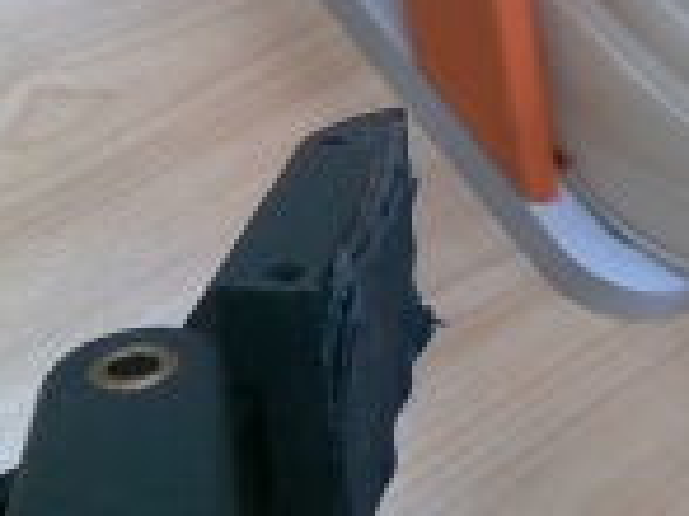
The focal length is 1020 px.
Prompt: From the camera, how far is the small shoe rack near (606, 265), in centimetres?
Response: 18.5

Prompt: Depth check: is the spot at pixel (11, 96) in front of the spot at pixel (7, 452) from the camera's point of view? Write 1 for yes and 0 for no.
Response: 0

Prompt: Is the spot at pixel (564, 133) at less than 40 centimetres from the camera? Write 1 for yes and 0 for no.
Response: 1

